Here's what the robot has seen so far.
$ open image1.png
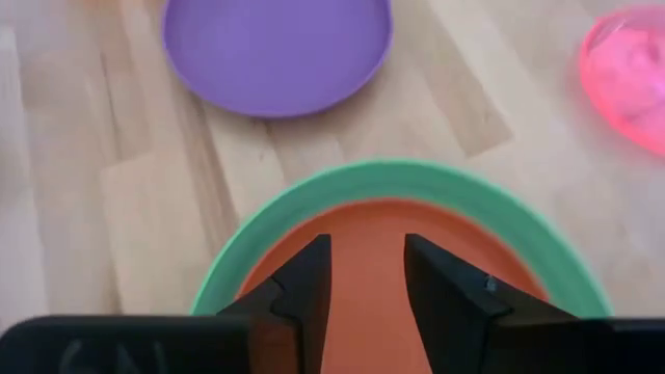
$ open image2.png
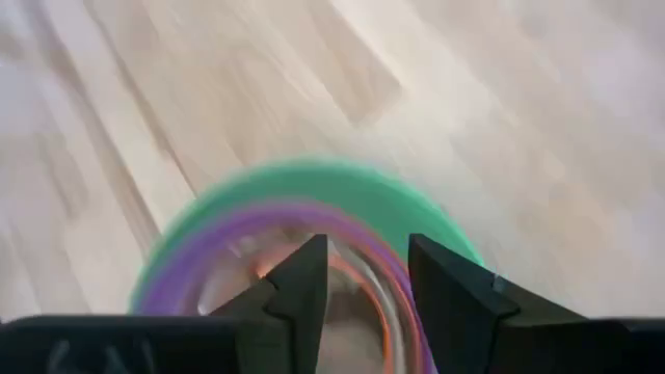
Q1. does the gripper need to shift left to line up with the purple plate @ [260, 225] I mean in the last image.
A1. Yes

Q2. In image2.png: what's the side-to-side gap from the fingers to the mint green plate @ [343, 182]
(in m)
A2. 0.004 to the left

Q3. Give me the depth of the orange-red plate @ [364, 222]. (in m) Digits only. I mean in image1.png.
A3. 0.239

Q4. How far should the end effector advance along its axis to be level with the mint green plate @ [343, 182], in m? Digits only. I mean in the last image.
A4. 0.113

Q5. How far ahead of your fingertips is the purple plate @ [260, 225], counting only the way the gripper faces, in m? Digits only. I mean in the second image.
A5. 0.114

